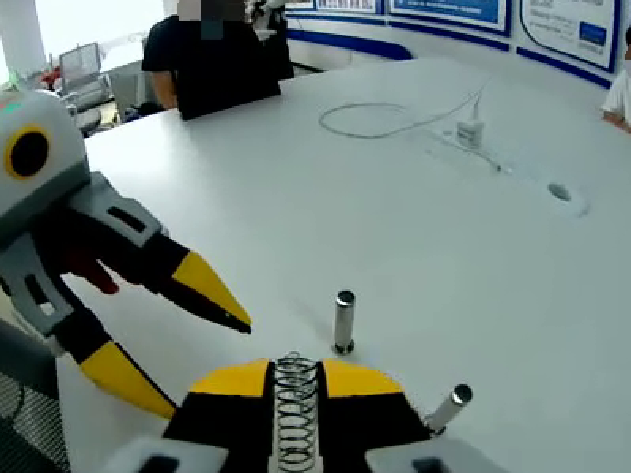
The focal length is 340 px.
Input: Which of the spot at [312, 378] and the spot at [510, 298] is at the greater distance from the camera? Reply in plain English.
Output: Probably the spot at [510, 298].
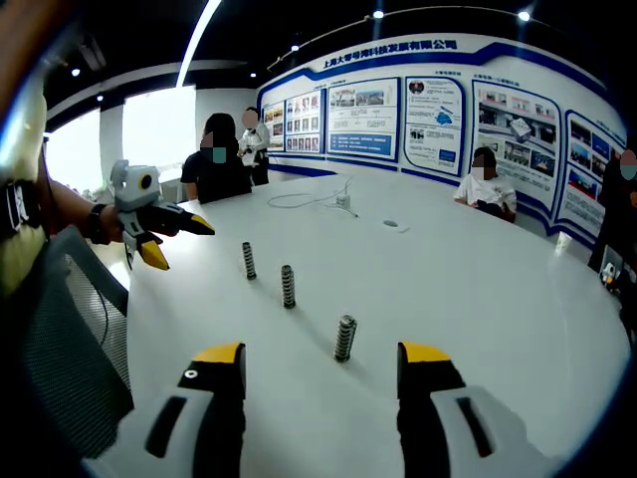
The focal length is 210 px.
Input: Which of the white table seen at [497, 298] and the spot at [412, 175] is at the greater distance from the camera? Reply in plain English.
Output: Probably the spot at [412, 175].
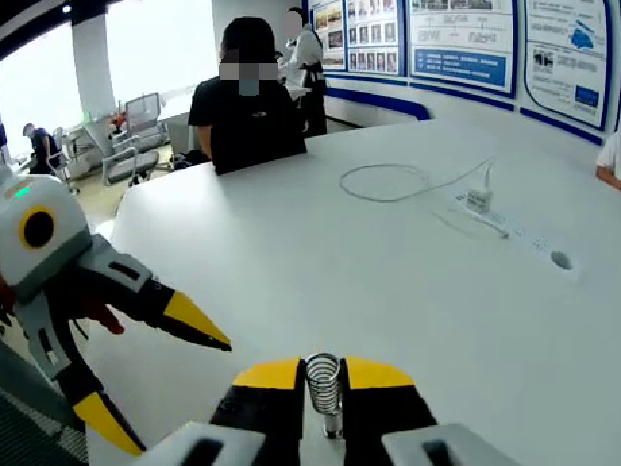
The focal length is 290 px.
Input: Which of the spot at [369, 315] and the spot at [431, 26] is at the greater distance from the camera? Reply in plain English.
Output: Probably the spot at [431, 26].
